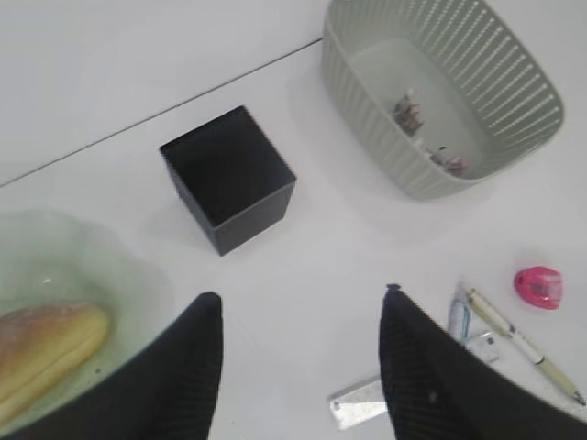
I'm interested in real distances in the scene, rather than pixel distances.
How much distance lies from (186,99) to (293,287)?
212 mm

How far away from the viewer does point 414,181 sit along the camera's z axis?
1.328ft

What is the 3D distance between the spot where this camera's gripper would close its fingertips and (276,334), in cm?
28.5

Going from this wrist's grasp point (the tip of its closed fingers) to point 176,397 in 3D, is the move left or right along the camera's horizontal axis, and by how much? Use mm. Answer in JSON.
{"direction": "left", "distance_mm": 23}

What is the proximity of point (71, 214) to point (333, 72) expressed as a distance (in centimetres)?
27.1

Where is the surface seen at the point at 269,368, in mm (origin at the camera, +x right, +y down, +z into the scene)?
(-21, 139, 385)

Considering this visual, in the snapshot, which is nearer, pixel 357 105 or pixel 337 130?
pixel 357 105

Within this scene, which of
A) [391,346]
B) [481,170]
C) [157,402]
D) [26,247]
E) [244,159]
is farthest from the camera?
[481,170]

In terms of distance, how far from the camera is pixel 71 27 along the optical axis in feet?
1.491

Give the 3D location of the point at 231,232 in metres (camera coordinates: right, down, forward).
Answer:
(-0.048, 0.021, 0.344)

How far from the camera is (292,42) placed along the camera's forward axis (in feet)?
1.593

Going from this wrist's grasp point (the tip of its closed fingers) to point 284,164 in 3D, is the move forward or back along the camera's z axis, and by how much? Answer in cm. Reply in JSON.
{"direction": "forward", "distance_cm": 20.7}

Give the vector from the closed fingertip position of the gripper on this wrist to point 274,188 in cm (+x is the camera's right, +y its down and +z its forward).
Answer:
(-1.6, -4.4, 20.3)

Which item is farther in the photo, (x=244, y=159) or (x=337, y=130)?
(x=337, y=130)

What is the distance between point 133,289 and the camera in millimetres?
385

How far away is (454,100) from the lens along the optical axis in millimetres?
493

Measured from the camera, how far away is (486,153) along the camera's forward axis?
1.565 feet

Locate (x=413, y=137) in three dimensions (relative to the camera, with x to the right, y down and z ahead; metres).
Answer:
(0.125, -0.071, 0.474)

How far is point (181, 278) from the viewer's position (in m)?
0.397

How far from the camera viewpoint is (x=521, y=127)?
444 mm

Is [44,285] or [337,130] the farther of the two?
[337,130]

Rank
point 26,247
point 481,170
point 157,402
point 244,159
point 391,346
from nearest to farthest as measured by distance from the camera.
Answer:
point 157,402 < point 391,346 < point 244,159 < point 26,247 < point 481,170

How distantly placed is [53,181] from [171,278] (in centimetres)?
13.8

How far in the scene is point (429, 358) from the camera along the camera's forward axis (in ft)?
0.275

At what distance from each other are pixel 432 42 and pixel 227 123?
279 millimetres

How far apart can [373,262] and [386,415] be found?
130mm

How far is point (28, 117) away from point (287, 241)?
26.5 cm
